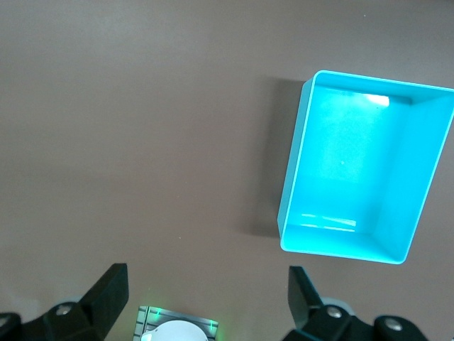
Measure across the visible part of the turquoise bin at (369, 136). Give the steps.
Real span ≈ 31.5 cm
Edges: (348, 257), (382, 78)
Span in pixels = √((382 - 348)² + (257 - 78)²) = 182 px
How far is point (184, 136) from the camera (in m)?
0.56
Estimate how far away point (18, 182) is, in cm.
58.2
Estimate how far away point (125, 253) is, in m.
0.62
